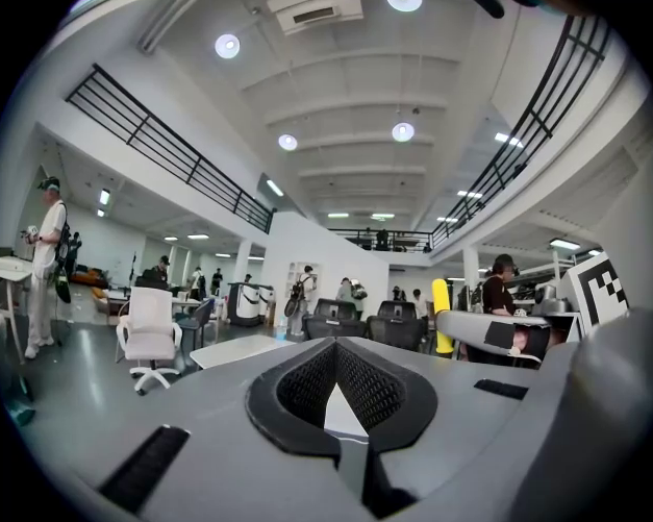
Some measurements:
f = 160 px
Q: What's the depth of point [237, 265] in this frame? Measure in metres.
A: 4.08 m
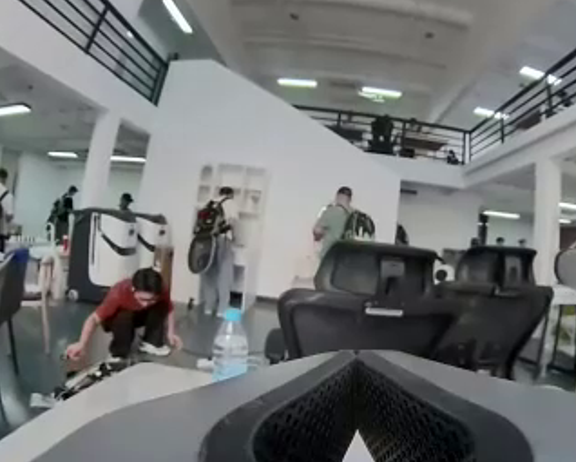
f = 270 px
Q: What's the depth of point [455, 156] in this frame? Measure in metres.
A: 4.72 m
